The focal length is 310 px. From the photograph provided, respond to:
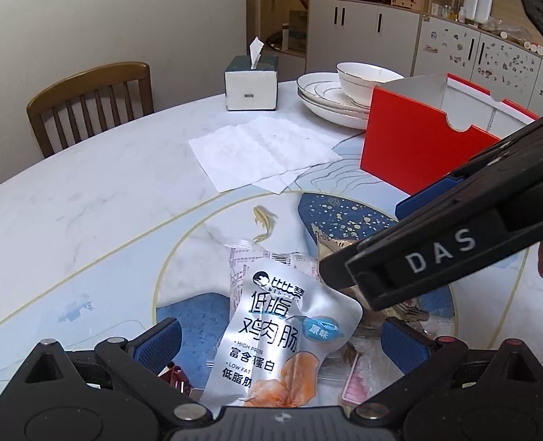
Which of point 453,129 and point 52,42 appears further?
point 52,42

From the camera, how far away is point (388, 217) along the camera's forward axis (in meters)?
0.305

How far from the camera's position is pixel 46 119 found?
0.824 m

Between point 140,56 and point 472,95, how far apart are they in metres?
1.063

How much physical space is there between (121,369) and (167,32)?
4.048ft

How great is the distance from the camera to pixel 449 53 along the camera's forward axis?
5.009 ft

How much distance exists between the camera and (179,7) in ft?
3.085

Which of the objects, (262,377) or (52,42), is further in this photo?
(52,42)

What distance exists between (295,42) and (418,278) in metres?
2.954

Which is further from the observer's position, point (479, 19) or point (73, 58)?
point (479, 19)

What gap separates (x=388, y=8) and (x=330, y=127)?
6.408 feet

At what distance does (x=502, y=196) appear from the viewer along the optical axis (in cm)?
6.3

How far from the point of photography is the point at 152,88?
107.4 cm

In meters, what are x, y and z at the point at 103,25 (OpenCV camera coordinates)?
(-0.578, -0.684, 0.799)

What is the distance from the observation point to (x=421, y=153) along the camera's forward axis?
0.989ft

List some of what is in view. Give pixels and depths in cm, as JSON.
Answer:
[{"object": "varnished wooden chair", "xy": [92, 86], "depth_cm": 86.3}, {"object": "red box", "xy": [414, 152], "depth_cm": 30.8}, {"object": "table", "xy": [78, 202], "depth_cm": 32.6}, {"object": "silver snack pouch", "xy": [285, 335], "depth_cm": 15.1}]

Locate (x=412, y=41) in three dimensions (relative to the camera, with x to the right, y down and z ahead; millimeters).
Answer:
(926, -1226, 1683)

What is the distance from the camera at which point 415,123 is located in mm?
290
